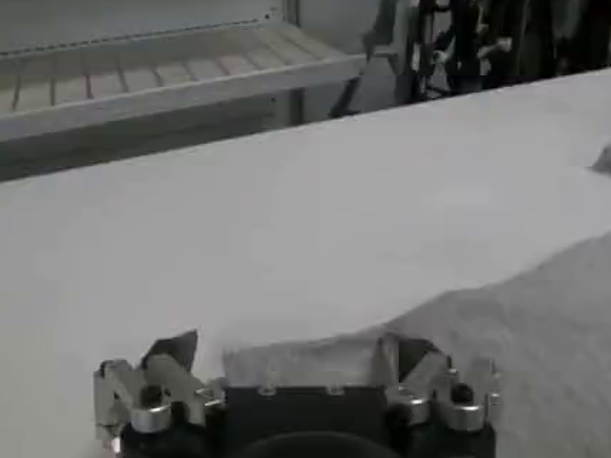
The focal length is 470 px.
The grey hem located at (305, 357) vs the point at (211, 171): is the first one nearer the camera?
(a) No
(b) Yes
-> b
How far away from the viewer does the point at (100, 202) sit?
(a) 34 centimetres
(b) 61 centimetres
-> a
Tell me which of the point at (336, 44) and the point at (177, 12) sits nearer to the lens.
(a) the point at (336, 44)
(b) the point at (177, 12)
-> b
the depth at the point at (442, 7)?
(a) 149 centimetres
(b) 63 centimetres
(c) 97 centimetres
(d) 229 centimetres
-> c
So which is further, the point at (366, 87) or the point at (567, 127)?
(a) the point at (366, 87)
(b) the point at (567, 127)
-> a
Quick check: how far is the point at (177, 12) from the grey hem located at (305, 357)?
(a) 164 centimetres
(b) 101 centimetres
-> b
